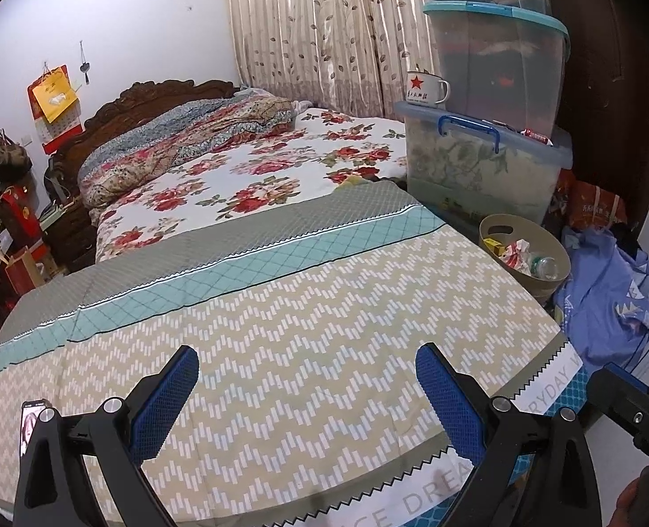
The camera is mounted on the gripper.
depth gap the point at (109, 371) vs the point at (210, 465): 7 centimeters
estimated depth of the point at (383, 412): 23 centimeters
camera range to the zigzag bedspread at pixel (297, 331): 31 centimeters
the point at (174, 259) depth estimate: 44 centimeters
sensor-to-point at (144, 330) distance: 31 centimeters
